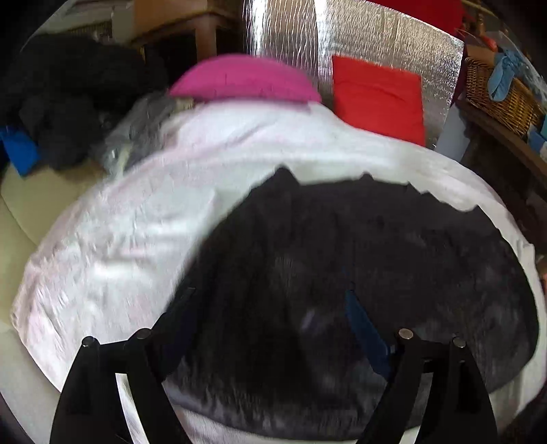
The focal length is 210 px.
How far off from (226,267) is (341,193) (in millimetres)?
160

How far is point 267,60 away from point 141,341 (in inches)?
26.80

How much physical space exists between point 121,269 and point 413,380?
29.9 cm

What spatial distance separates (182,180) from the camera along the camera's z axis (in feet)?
1.170

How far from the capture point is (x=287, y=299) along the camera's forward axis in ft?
0.522

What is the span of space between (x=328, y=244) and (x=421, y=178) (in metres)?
0.357

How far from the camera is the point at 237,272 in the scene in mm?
173

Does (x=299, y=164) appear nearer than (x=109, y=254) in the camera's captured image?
No

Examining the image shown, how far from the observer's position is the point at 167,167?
1.318ft

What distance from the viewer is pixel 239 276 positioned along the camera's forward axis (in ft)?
0.558

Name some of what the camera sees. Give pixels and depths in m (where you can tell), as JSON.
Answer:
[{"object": "silver foil panel", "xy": [376, 34]}, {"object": "wicker basket", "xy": [513, 111]}, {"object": "pink pillow", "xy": [243, 80], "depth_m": 0.408}, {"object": "red cushion", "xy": [379, 99], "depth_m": 0.579}, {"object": "dark garment", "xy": [342, 273], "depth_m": 0.173}]

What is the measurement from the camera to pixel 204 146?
463mm

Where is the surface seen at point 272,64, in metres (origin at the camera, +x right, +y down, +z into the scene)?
(0.001, -0.462, 0.443)

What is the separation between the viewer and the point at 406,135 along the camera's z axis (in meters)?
0.576

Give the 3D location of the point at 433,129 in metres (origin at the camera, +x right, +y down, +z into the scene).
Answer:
(0.760, -0.480, 0.679)

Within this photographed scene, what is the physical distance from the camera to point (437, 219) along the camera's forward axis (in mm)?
218

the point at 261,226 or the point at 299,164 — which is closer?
the point at 261,226

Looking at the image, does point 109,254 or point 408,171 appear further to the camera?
point 408,171
